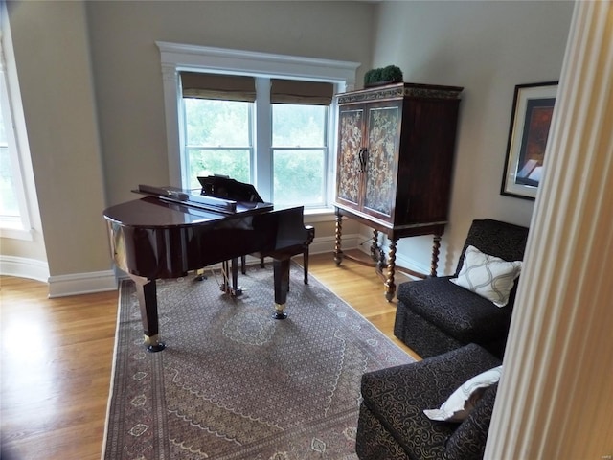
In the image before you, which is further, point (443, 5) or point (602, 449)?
point (443, 5)

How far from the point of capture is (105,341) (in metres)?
2.73

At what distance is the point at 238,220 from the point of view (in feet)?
8.04

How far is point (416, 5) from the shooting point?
3.67 m

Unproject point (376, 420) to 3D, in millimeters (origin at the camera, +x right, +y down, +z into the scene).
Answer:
(304, 820, 1623)

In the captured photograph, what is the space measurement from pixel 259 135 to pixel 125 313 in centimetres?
225

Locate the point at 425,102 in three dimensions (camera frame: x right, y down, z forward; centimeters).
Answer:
(98, -106, 311)

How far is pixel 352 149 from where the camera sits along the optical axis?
3.81m

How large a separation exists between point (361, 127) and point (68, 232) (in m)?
2.86

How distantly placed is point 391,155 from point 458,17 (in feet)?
4.29

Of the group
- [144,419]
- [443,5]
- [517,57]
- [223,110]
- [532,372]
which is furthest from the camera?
[223,110]

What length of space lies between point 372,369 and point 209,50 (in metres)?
3.20

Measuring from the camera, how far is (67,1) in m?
2.97

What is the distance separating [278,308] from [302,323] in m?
0.23

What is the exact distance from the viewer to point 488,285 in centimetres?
251

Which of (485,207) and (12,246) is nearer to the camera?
(485,207)

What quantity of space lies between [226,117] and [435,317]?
2921 millimetres

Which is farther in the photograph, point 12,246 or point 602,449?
point 12,246

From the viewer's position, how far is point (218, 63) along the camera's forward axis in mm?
3723

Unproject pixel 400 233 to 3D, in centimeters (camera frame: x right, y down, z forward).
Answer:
(82, 3, 328)

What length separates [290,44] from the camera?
3.99m

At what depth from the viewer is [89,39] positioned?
3.24 metres

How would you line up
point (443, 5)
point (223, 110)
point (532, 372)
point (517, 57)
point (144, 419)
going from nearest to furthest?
point (532, 372), point (144, 419), point (517, 57), point (443, 5), point (223, 110)
